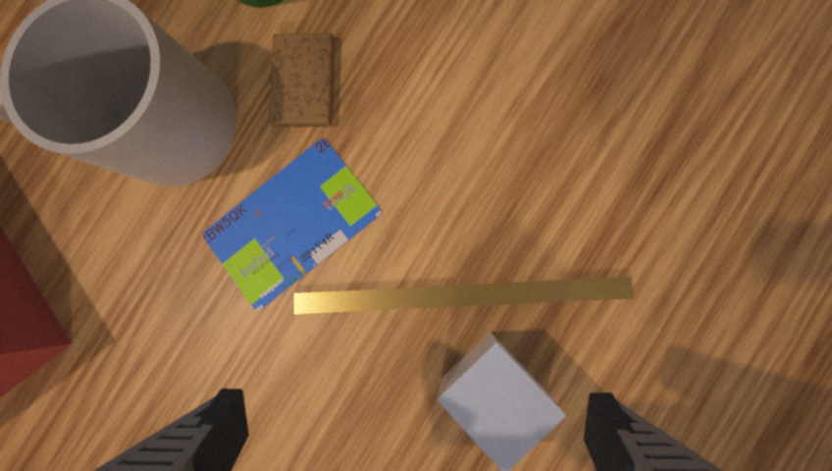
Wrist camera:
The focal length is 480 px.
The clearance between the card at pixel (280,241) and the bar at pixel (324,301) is 0.5 cm.
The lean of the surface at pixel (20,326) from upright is 0 degrees.
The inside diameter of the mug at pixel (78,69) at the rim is 6.5 cm.
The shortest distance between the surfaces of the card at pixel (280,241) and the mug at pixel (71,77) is 2.5 cm.
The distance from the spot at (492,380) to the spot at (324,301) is 9.9 cm.
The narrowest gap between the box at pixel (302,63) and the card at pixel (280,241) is 0.7 cm.
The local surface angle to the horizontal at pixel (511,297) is 0 degrees.
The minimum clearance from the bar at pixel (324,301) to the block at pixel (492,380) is 1.4 cm.
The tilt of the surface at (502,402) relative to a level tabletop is 0 degrees.
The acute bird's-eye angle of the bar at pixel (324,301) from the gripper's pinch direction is 3 degrees.
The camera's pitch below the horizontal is 82 degrees.
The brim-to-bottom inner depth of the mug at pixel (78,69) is 6.8 cm.
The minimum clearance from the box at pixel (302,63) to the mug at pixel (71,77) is 2.2 cm.
